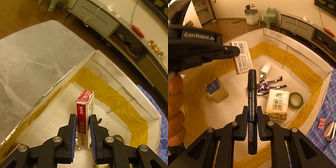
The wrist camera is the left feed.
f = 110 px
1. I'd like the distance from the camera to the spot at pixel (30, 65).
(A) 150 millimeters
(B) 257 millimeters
B
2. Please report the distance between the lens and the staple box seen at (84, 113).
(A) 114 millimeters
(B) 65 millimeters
A
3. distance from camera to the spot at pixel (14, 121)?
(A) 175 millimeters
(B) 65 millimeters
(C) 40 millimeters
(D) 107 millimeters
A
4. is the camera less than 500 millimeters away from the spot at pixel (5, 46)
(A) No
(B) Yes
B
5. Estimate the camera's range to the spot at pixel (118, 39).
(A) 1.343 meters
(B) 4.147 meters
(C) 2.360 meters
A
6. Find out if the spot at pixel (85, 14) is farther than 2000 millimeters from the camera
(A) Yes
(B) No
B
